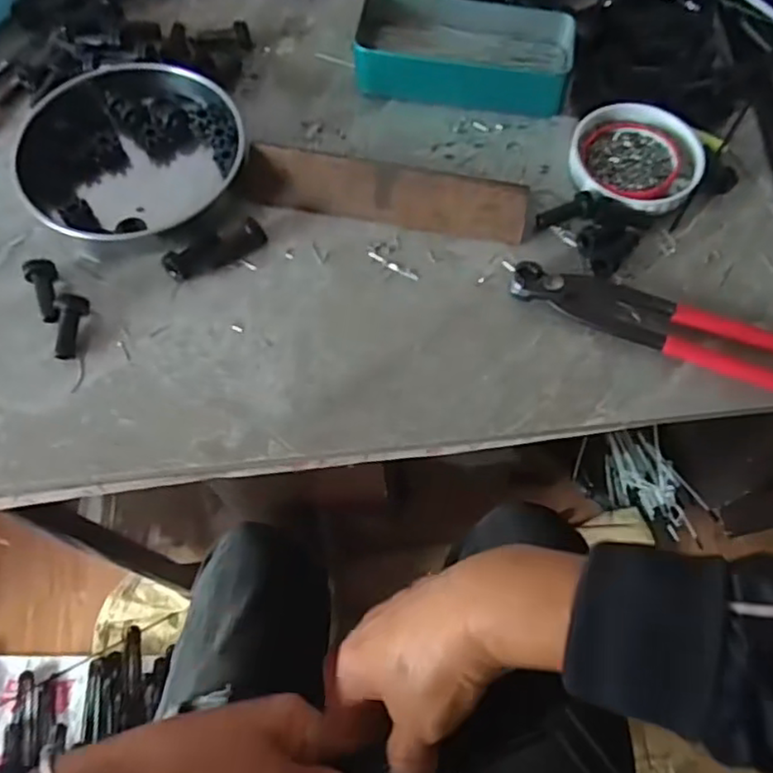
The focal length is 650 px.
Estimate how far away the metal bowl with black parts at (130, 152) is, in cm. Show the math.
Edge pixels: (14, 152), (246, 152)
Real size: about 15.1 cm
Size in the image = 246 - 14 = 232 px
Depth = focal length * real size / size in the image = 650 * 15.1 / 232 = 42.3 cm
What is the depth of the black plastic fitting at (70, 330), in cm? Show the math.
Edge pixels: (73, 293), (70, 360)
Real size: about 3.9 cm
Size in the image = sqrt((73 - 70)^2 + (360 - 293)^2) = 67 px
Depth = focal length * real size / size in the image = 650 * 3.9 / 67 = 37.8 cm
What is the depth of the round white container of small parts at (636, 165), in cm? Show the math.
Edge pixels: (568, 158), (706, 159)
Real size: about 9.7 cm
Size in the image = sqrt((706 - 568)^2 + (159 - 158)^2) = 138 px
Depth = focal length * real size / size in the image = 650 * 9.7 / 138 = 45.7 cm
